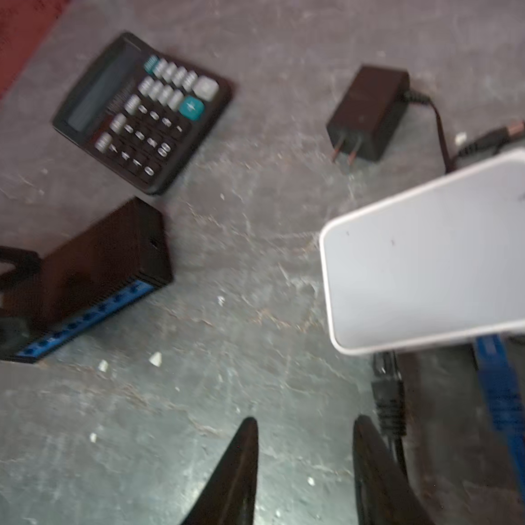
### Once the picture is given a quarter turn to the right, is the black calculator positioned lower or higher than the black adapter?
higher

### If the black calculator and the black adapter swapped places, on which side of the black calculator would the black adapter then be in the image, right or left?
left

